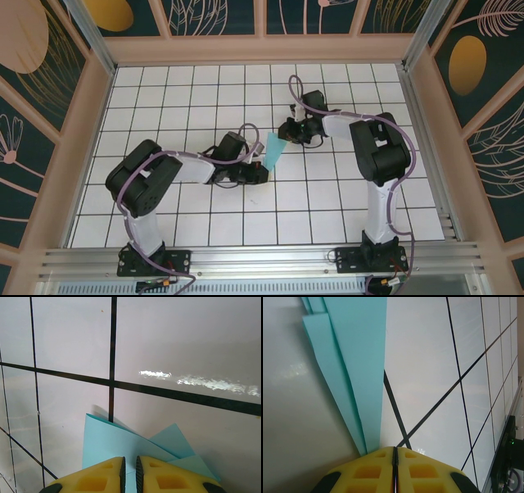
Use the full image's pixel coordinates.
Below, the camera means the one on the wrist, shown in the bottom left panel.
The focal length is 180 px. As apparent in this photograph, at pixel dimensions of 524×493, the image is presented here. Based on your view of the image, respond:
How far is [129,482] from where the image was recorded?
0.328 ft

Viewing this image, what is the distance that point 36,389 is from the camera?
0.539 ft

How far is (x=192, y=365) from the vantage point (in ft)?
0.230

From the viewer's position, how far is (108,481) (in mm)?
64

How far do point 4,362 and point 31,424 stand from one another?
93 millimetres

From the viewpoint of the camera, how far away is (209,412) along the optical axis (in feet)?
0.223

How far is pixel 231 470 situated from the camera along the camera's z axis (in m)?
0.066

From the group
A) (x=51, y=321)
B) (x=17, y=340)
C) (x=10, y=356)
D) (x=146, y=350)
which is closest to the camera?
(x=146, y=350)

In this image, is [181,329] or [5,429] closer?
[181,329]

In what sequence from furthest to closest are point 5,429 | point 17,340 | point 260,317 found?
point 5,429
point 17,340
point 260,317

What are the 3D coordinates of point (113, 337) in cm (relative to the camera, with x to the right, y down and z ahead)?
(-0.9, -3.1, 9.5)

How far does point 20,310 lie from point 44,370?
0.066m

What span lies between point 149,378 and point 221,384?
3.2 cm

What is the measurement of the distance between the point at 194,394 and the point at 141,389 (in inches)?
1.03

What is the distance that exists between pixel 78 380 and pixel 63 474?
90 millimetres

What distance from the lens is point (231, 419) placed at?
0.064 m

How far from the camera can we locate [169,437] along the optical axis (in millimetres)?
81

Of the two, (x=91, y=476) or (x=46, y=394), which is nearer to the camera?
(x=91, y=476)

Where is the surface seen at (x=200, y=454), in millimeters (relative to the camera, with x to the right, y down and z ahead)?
(29, 24, 72)

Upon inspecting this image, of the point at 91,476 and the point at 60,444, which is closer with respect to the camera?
the point at 91,476

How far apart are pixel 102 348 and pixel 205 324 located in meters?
0.056

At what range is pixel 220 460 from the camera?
0.068m

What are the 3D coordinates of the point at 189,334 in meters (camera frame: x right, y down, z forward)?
(0.023, -0.024, 0.069)
